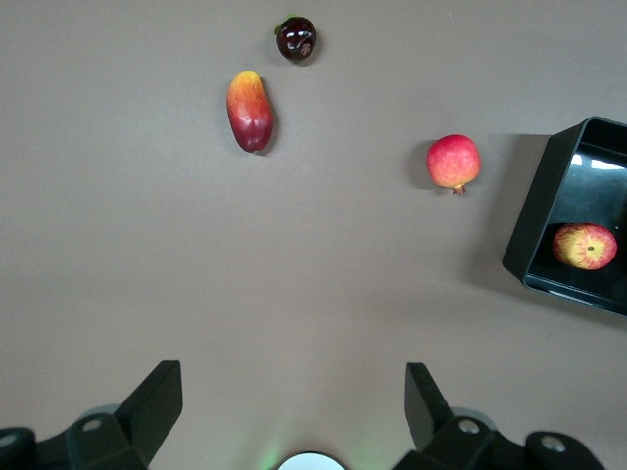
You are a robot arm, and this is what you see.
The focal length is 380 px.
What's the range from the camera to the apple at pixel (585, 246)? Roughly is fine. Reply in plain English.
The camera's distance to the apple at pixel (585, 246) comes out to 0.54 meters.

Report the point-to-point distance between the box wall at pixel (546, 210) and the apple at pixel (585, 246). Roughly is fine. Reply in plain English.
Going straight from the box wall at pixel (546, 210) to the apple at pixel (585, 246) covers 0.09 meters.

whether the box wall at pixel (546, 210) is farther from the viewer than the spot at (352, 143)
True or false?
false

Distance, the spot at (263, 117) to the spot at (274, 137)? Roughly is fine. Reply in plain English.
Between the spot at (263, 117) and the spot at (274, 137), the distance is 0.05 meters.

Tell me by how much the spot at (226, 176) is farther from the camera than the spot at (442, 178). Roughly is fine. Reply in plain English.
The difference in camera distance, the spot at (226, 176) minus the spot at (442, 178), is 0.09 meters.

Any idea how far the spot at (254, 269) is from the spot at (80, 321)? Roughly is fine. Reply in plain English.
The distance separating the spot at (254, 269) and the spot at (80, 321) is roughly 0.35 meters.

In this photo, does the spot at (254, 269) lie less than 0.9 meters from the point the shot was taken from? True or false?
true

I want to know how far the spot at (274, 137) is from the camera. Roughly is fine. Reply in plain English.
The spot at (274, 137) is at a depth of 0.62 meters.

